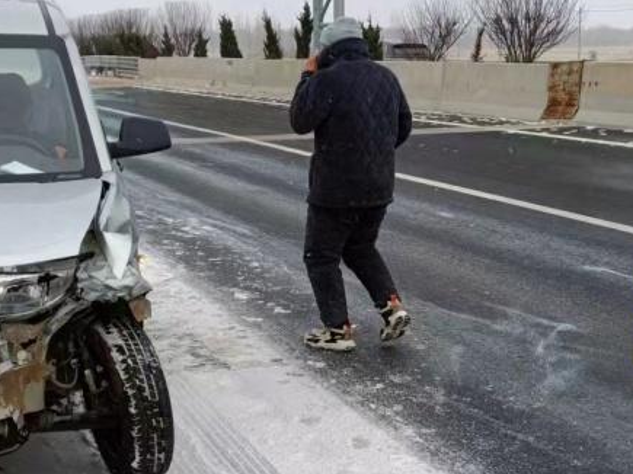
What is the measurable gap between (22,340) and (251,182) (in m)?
9.55

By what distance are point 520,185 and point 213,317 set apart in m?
5.96

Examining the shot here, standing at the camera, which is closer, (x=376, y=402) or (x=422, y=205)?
(x=376, y=402)

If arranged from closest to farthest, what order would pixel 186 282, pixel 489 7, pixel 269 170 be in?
1. pixel 186 282
2. pixel 269 170
3. pixel 489 7

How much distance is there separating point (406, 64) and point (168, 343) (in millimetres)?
18034

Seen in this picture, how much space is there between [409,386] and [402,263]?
2.88 meters

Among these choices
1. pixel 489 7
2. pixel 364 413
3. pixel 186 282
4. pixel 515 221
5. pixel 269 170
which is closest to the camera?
pixel 364 413

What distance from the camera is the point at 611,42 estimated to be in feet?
151

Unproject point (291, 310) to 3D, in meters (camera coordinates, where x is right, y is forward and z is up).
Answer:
(-0.16, 7.16, -0.47)

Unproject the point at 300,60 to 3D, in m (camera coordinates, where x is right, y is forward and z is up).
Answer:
(-0.48, 34.71, 5.42)

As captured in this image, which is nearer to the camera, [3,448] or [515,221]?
[3,448]

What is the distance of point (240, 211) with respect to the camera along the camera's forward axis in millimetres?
11078

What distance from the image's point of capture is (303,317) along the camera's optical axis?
275 inches

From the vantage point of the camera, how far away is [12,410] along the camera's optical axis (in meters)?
3.66

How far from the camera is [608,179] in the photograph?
1230 cm

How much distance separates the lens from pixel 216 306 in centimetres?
727

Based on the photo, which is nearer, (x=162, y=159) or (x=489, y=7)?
(x=162, y=159)

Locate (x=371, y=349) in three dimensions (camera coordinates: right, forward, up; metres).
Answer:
(0.31, 6.27, -0.63)

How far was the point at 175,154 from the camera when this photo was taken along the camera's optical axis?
16.2 meters

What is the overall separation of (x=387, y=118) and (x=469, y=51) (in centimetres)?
4860

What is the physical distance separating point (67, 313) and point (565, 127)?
1549 cm

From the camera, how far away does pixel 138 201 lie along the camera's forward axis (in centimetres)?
1184

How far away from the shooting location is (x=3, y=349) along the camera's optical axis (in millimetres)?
3640
